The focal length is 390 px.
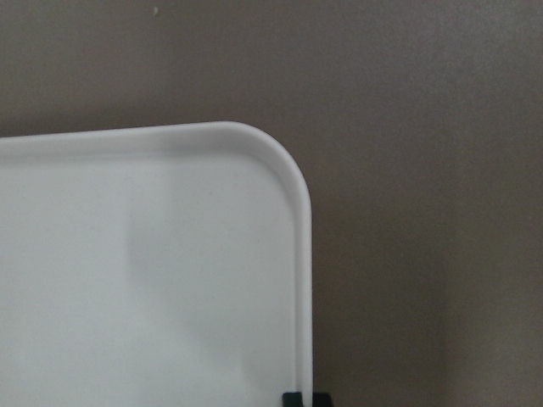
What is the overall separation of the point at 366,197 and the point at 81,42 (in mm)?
173

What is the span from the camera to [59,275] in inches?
7.67

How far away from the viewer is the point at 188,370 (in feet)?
0.596

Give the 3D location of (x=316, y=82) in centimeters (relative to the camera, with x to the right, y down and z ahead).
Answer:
(2.1, -5.7, 18.6)

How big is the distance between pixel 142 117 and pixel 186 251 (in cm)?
7.6

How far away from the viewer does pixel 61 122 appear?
0.217 m

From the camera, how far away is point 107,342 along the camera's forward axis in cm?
18.9

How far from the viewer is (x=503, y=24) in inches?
6.64

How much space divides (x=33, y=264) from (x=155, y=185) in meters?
0.076

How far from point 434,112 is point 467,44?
0.105 ft

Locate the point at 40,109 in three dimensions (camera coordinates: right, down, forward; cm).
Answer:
(-13.0, -5.2, 22.0)

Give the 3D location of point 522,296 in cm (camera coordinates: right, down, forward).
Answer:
(10.8, 4.1, 17.0)

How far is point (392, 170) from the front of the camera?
0.180 metres

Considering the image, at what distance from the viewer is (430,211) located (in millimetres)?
177

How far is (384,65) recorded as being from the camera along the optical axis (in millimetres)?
180

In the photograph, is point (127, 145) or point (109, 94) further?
point (109, 94)

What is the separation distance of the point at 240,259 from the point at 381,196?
71 mm

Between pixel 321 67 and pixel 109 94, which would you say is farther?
pixel 109 94

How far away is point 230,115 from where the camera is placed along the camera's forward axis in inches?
7.71

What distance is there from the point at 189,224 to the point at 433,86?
12.8cm
